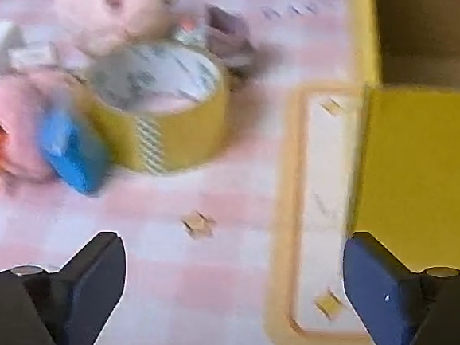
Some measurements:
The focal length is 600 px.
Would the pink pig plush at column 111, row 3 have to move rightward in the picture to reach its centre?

yes

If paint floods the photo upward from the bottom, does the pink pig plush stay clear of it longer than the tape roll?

yes

